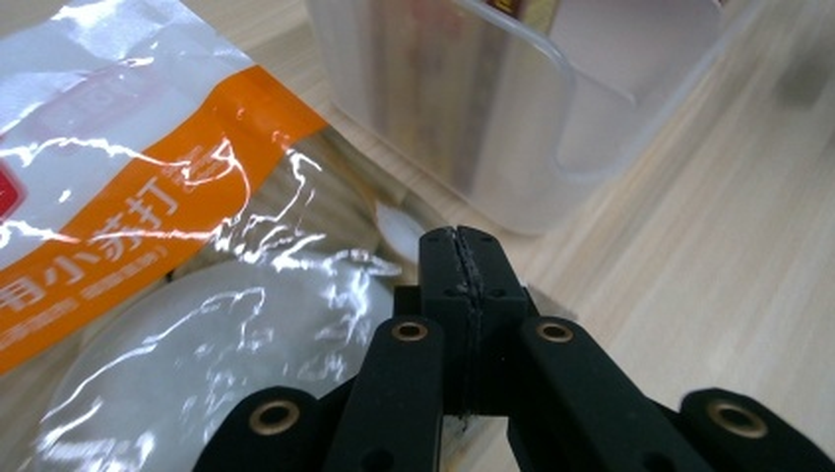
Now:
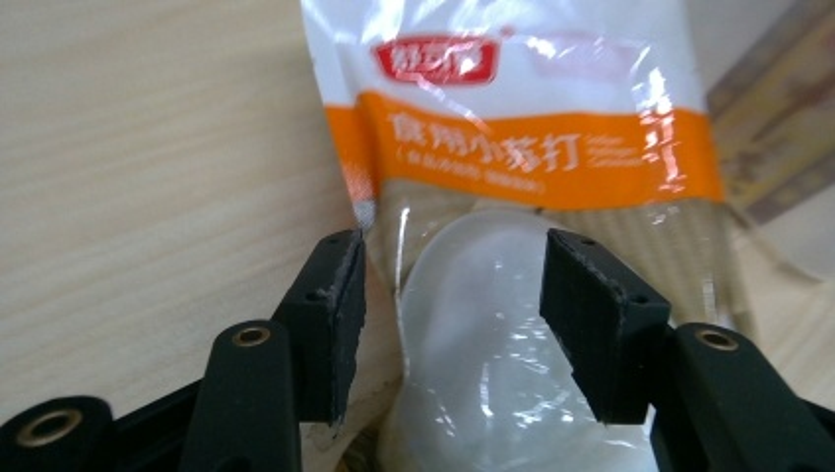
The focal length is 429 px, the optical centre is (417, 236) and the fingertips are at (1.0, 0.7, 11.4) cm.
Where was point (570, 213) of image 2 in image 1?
[205, 248]
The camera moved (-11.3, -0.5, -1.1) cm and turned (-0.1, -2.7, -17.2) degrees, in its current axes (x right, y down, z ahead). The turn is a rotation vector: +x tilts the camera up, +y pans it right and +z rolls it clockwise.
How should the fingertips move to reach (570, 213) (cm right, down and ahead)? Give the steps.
In image 1: (205, 248)
Lens distortion: small
Without the rotation = (205, 248) rotated by (0.1, 2.7, 17.2) degrees = (235, 188)
Shift in x = 235 - 570 = -335 px
Pixels from centre = 235 - 417 = -182 px
Depth = (focal length · move right - pixels from centre · move ahead) / shift = (429 · (-11.3) - (-182) · (-1.1)) / (-335) = (-4847.7 - 200.2) / (-335) = -5047.9 / (-335) = 15.1 cm
Right of the camera = (x - centre x) · depth / focal length = (570 - 417) · 15.1 / 429 = 5.4 cm
Down from the camera = (y - centre y) · depth / focal length = (213 - 236) · 15.1 / 429 = -0.8 cm
From the fingertips = (right, down, depth) - fingertips = (5.4, -0.8, 15.1) - (1.0, 0.7, 11.4) = (4.4, -1.5, 3.7) cm
Between the fingers? no
